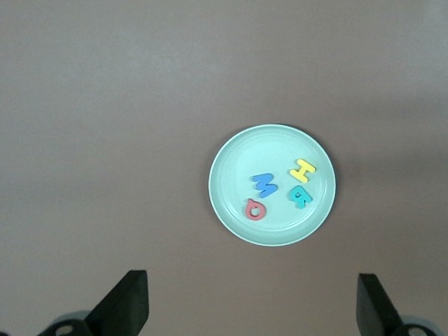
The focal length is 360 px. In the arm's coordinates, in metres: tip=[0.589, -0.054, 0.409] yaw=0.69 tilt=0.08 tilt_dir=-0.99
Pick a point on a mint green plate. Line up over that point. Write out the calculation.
Mint green plate: at (263, 149)
Where the gripper would land: (271, 153)
Gap right in the picture ≈ -0.012 m
Gap up in the picture ≈ 0.007 m
Picture right, in the arm's axes = (cos(yaw), sin(yaw)) = (cos(0.69), sin(0.69)) = (0.771, 0.637)
Picture up, in the arm's axes = (-sin(yaw), cos(yaw)) = (-0.637, 0.771)
Move = gap right * picture right + gap up * picture up = -0.012 * (0.771, 0.637) + 0.007 * (-0.637, 0.771) = (-0.014, -0.002) m
Target = tip + move = (0.589, -0.054) + (-0.014, -0.002) = (0.575, -0.056) m
Length of the move = sqrt((-0.014)^2 + (-0.002)^2) = 0.014 m
Lined up before the move (within 0.02 m)? 0.014 < 0.02, so yes
